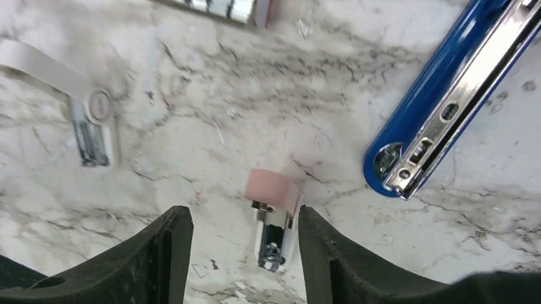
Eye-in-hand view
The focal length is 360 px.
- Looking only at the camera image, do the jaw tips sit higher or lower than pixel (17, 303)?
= higher
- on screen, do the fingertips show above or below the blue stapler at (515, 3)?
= below
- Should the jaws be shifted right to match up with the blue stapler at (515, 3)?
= yes
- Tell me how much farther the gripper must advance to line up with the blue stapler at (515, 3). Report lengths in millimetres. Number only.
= 66
